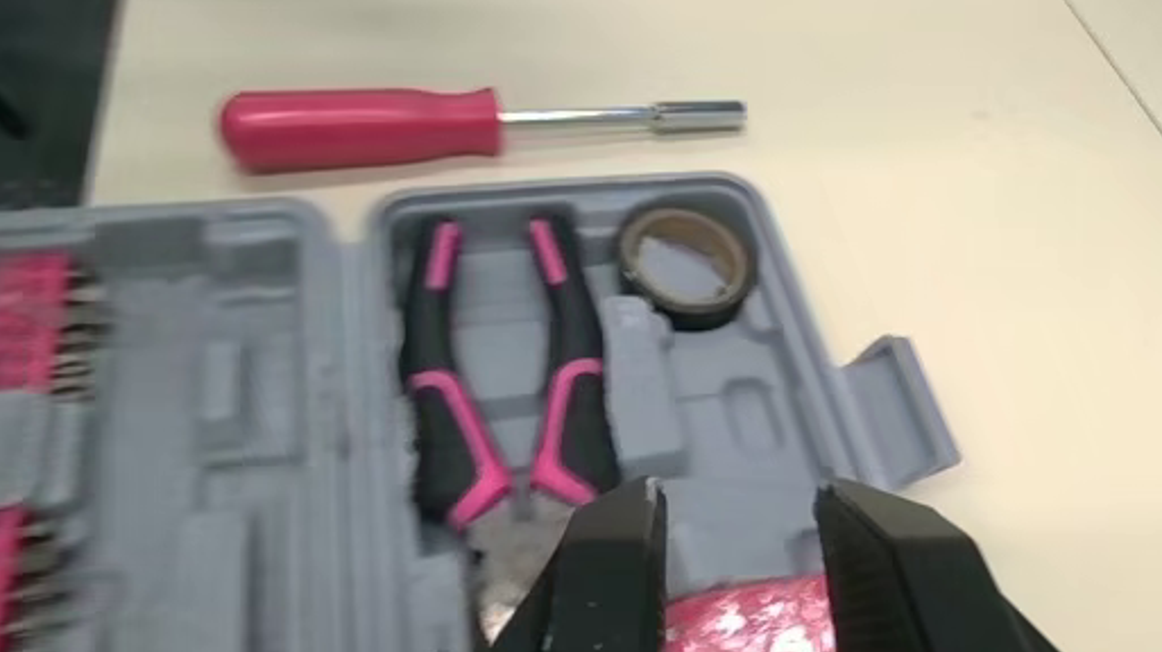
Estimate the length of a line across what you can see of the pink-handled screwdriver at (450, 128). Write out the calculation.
Actual span ≈ 17.2 cm
Endpoints: (220, 133), (744, 123)
Span in pixels = sqrt((744 - 220)^2 + (133 - 123)^2) = 524 px
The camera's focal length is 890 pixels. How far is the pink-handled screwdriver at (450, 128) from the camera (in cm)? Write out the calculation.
Depth = focal length * actual span / span in pixels = 890 * 17.2 / 524 = 29.2 cm
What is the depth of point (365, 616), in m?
0.188
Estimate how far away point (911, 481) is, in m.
0.224
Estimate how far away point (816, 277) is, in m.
0.283
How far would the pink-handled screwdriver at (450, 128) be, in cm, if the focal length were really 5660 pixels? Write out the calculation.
Depth = focal length * actual span / span in pixels = 5660 * 17.2 / 524 = 185.8 cm
